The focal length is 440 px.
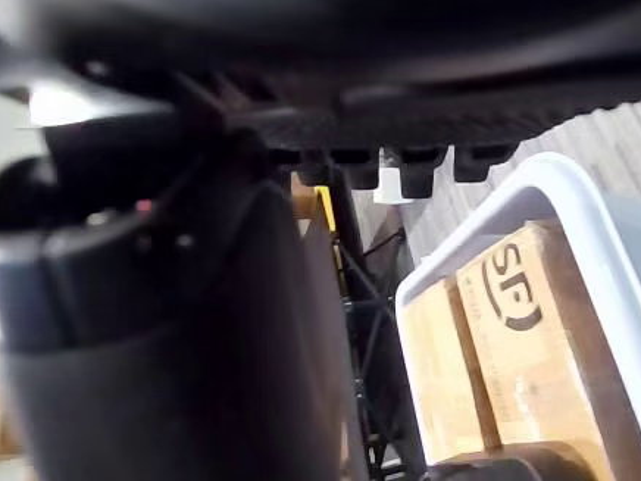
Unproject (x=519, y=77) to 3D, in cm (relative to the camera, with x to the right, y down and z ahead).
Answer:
(2.4, -2.0, 5.1)

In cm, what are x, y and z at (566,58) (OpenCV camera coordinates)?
(2.9, -2.1, 4.9)

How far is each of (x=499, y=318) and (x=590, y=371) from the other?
9.3 centimetres

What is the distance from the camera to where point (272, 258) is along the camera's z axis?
0.06 m

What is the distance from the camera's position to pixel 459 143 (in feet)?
0.26

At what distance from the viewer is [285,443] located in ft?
0.22

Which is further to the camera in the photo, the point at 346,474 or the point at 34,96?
the point at 346,474

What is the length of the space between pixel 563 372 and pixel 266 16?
1.164 ft

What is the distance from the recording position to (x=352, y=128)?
0.07 meters

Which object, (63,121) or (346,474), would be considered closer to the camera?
(63,121)

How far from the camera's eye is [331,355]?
7.7cm

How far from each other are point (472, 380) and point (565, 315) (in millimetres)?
134

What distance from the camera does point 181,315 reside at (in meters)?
0.05

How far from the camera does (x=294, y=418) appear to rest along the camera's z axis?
0.220ft

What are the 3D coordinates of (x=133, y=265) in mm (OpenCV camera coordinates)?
(-19, 3, 48)

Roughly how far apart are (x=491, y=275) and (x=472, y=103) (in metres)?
0.37

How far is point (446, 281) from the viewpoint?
1.545 feet

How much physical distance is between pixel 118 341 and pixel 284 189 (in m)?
0.03

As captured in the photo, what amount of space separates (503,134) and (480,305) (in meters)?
0.38

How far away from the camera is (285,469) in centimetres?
6.6
